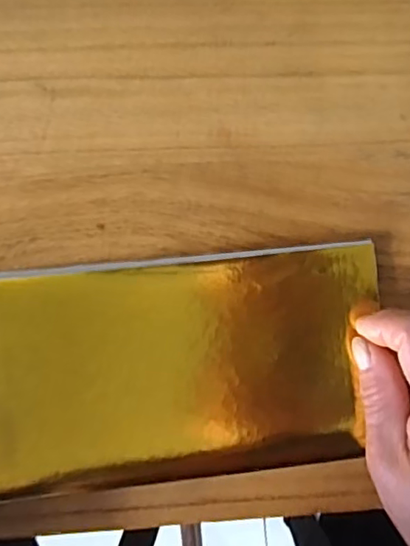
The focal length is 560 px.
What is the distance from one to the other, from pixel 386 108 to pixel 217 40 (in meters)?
0.09

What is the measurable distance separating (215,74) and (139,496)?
0.691 ft

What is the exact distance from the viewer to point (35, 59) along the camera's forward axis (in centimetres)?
27.0

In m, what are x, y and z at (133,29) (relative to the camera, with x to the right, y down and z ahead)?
(-0.033, -0.118, 0.265)

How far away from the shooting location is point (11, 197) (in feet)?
0.93

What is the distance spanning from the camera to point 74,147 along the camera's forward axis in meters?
0.28

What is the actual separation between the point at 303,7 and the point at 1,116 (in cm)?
15.3

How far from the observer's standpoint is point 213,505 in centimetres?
29.9

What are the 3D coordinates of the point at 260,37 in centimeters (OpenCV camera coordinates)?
(2.7, -11.5, 25.9)

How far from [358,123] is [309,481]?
18.2 centimetres

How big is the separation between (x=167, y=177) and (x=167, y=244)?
0.106 feet

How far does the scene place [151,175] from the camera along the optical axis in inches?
10.83

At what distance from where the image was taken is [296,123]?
0.868 ft

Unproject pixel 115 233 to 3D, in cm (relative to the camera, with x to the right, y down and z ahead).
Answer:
(-4.1, -2.1, 28.0)

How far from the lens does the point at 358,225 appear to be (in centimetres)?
27.0

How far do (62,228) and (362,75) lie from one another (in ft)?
0.54

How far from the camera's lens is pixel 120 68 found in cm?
26.7

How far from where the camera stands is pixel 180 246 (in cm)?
27.9
